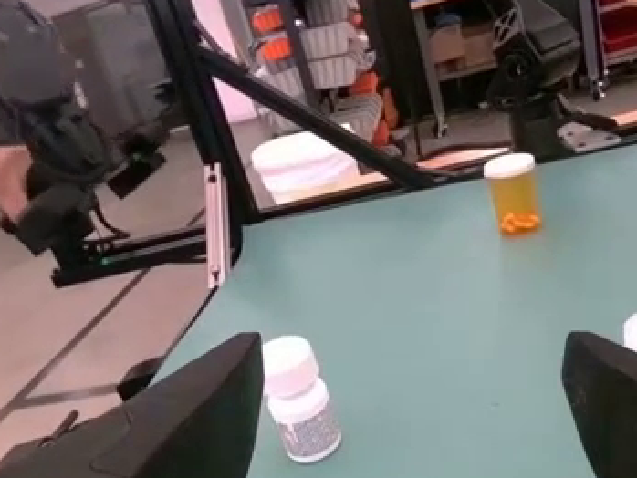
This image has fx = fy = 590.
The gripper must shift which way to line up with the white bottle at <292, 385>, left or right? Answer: left
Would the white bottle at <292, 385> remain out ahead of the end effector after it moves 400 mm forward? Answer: no
